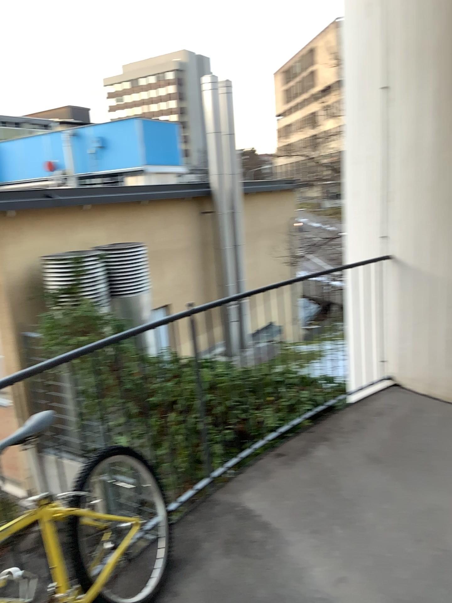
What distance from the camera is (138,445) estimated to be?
228 centimetres

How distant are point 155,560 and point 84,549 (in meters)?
0.53

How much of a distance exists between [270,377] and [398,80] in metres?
2.24

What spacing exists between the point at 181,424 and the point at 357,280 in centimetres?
227

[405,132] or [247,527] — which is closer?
[247,527]

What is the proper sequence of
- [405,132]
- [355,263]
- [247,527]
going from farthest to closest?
[355,263] > [405,132] > [247,527]

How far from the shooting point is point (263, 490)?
2.68 meters

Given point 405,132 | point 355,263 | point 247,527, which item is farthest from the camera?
point 355,263

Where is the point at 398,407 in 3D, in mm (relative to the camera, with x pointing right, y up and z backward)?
(1217, -792, -3512)

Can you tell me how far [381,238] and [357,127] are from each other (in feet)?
2.95

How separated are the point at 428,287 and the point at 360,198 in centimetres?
92

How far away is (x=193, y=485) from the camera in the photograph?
2643 millimetres

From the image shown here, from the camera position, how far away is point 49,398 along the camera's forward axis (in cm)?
193

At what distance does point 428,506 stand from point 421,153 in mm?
2244

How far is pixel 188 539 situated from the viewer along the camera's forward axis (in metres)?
2.34

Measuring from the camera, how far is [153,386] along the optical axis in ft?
7.97

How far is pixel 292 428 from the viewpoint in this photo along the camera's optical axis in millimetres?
3262

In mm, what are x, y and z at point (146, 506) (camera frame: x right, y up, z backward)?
(-347, -928, -2191)

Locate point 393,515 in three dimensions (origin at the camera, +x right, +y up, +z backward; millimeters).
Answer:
(811, -1066, -2408)

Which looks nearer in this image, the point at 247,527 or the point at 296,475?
the point at 247,527

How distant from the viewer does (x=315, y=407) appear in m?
3.42

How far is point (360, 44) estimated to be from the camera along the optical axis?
12.6 feet

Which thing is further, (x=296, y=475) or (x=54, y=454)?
(x=296, y=475)
